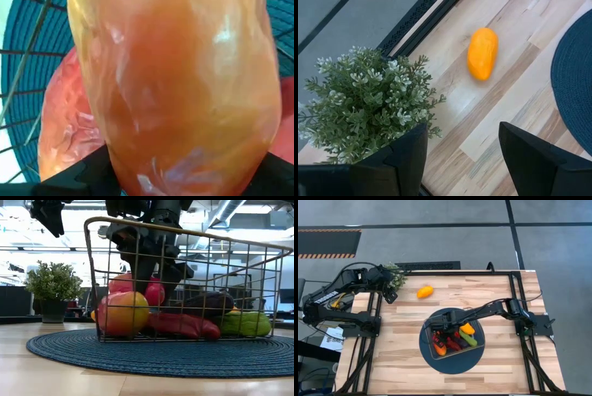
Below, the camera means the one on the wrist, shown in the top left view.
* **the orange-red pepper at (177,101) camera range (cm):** 6
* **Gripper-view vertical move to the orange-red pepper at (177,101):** up
